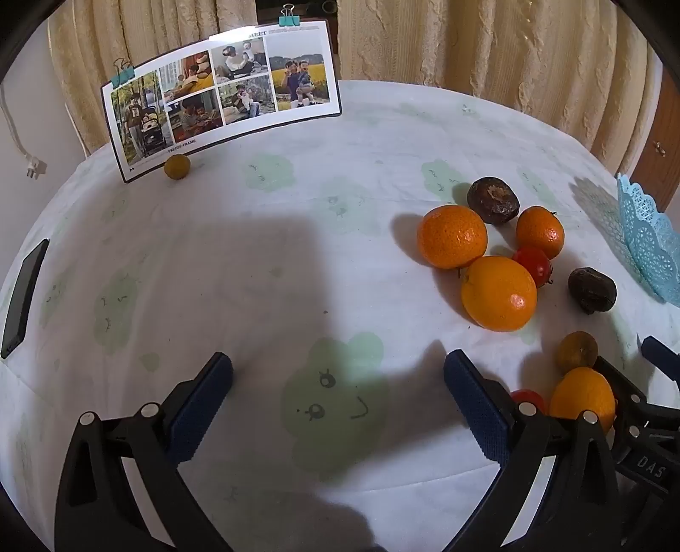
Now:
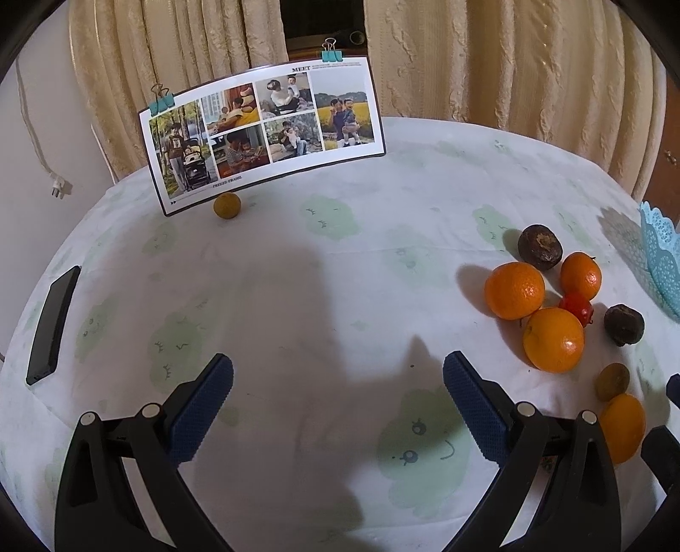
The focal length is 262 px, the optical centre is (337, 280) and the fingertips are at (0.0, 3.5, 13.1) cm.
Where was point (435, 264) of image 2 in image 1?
[368, 212]
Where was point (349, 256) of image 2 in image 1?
[279, 206]
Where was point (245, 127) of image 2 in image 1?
[199, 92]
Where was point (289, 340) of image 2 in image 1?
[209, 288]
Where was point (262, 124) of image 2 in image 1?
[216, 88]
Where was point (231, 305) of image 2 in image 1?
[166, 258]
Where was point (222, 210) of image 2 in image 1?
[170, 172]
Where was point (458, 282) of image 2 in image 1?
[392, 230]
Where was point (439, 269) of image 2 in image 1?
[371, 217]
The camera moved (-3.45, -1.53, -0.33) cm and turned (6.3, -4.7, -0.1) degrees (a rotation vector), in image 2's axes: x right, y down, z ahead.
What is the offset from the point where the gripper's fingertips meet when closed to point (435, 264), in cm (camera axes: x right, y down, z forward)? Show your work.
In image 1: (368, 212)
Lens distortion: too large to triangulate
Estimated depth ≈ 17.5 cm
Right of the camera ≈ 6.9 cm
Down from the camera ≈ -1.1 cm
From the fingertips = (right, down, depth) - fingertips = (6.9, -1.1, 17.5) - (0.0, 3.5, 13.1) = (6.9, -4.6, 4.4) cm
Between the fingers? no
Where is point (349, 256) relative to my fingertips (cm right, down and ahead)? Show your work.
In image 1: (279, 206)
Lens distortion: small
Without the rotation = (279, 206) rotated by (-6.3, 4.7, 0.1) degrees = (302, 237)
Parallax in x = 302 - 349 = -47 px
Pixels from centre = 302 - 337 = -35 px
Depth = (focal length × move right - pixels from centre × move ahead) / parallax = (262 × (-3.45) - (-35) × (-0.33)) / (-47) = (-903.9 - 11.55) / (-47) = -915.45 / (-47) = 19.5 cm
Right of the camera = (x - centre x) × depth / focal length = (349 - 337) × 19.5 / 262 = 0.9 cm
Down from the camera = (y - centre y) × depth / focal length = (256 - 280) × 19.5 / 262 = -1.8 cm
From the fingertips = (right, down, depth) - fingertips = (0.9, -1.8, 19.5) - (0.0, 3.5, 13.1) = (0.9, -5.3, 6.4) cm
Between the fingers? no
